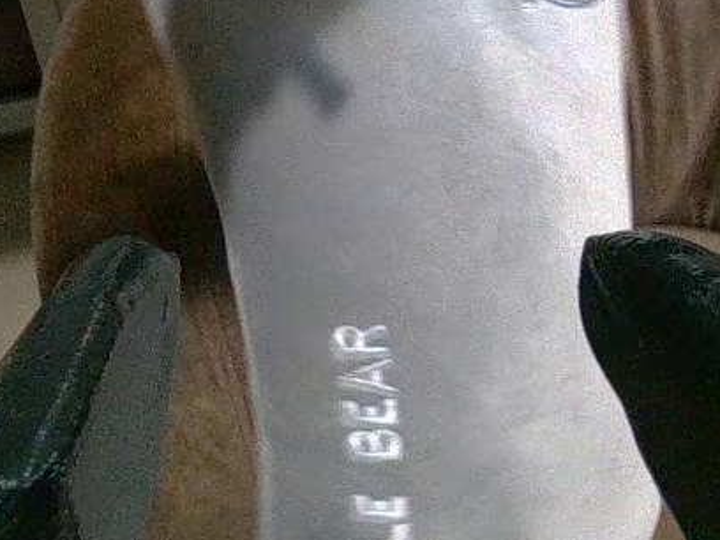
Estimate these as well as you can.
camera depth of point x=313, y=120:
0.32 m
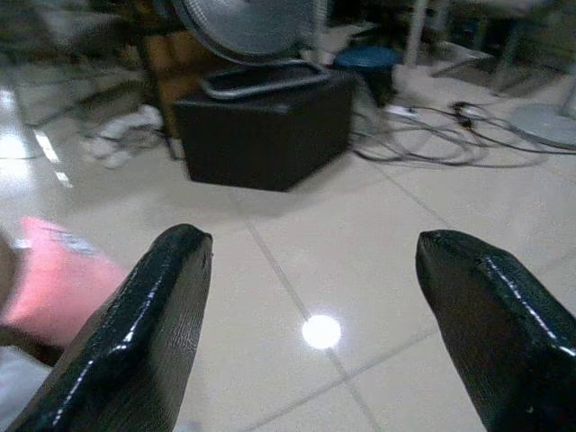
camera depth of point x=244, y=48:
1.04 m
